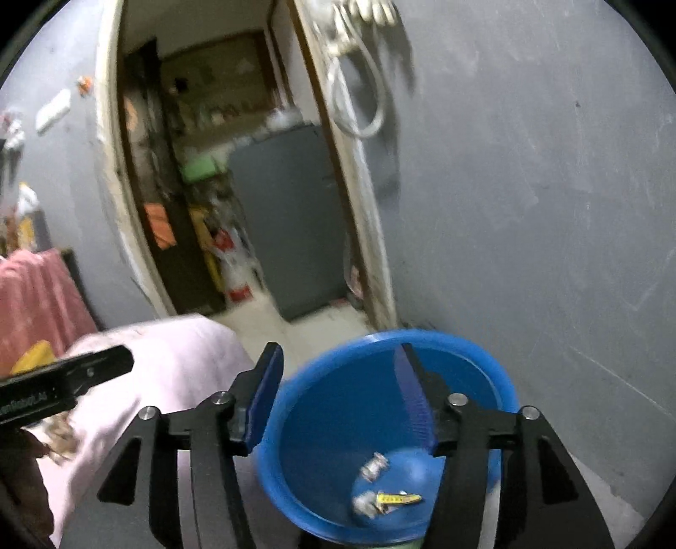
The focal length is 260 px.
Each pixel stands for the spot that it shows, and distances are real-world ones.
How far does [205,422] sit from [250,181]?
3.441 feet

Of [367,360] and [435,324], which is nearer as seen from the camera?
[367,360]

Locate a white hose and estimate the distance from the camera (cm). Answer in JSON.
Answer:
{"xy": [359, 97], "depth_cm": 64.1}

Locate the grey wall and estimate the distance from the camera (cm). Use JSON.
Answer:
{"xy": [549, 211], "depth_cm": 32.7}

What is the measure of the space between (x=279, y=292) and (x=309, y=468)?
94.0 centimetres

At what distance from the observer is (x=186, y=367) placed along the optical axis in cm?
23.0

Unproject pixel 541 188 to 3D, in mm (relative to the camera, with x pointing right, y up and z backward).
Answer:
(360, 164, -326)

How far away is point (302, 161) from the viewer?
1.023m

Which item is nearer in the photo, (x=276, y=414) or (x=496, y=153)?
(x=276, y=414)

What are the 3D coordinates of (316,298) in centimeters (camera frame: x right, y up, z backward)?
(-9.1, -8.0, -124.4)

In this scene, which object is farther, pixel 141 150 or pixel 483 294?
pixel 141 150

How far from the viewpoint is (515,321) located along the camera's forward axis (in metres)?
0.491

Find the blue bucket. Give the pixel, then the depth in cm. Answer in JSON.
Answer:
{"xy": [503, 380], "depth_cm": 20.3}

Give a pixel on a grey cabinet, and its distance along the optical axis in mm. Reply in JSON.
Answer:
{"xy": [287, 219], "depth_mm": 1068}

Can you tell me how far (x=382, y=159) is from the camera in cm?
73.3

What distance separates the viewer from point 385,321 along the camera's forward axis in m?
0.961

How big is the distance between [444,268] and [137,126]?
5.750 feet

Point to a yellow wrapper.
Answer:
(399,498)

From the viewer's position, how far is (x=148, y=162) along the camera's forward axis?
3.624 feet

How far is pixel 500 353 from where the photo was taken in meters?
0.568

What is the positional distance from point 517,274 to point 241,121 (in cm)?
196.7

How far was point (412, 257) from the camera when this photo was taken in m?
0.848
